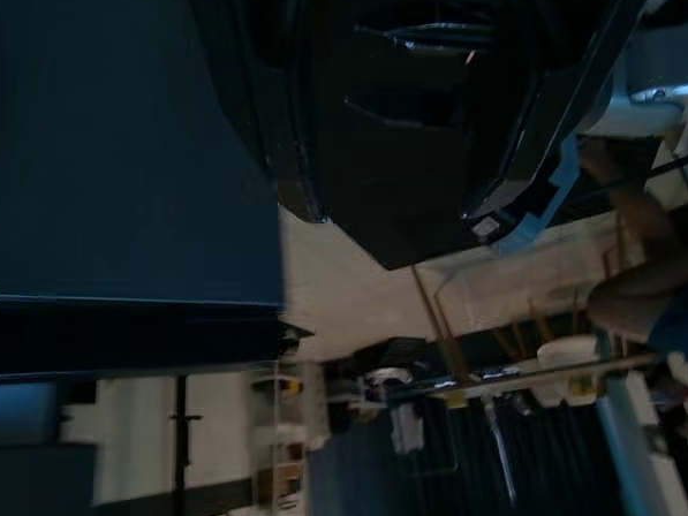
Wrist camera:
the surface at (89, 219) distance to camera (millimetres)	250
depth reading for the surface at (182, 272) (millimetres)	258
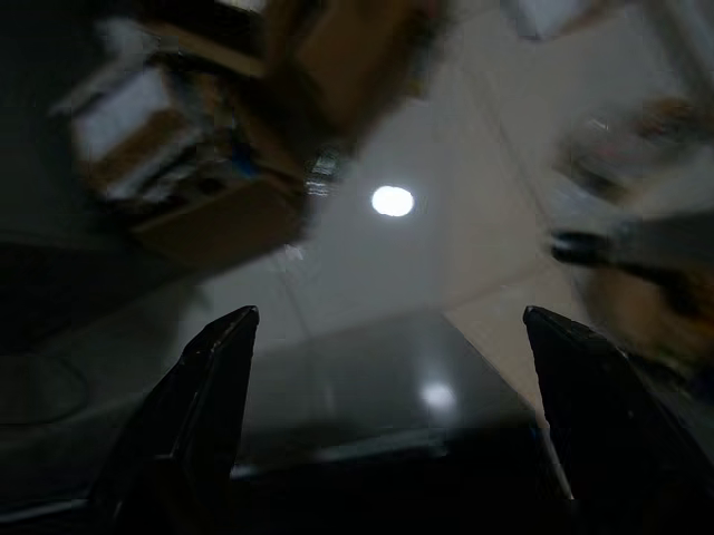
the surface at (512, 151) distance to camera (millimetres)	929
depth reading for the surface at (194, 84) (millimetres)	711
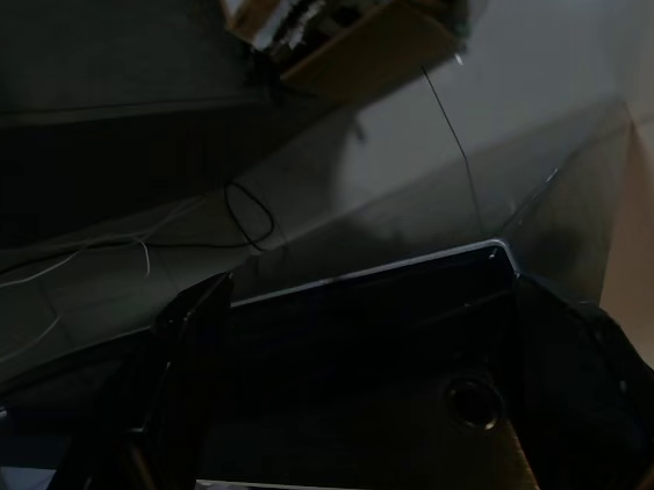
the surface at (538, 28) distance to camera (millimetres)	796
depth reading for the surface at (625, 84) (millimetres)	746
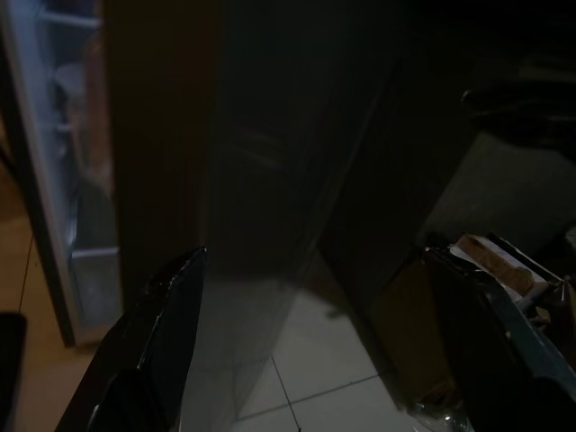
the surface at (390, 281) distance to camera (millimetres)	949
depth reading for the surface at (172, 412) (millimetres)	77
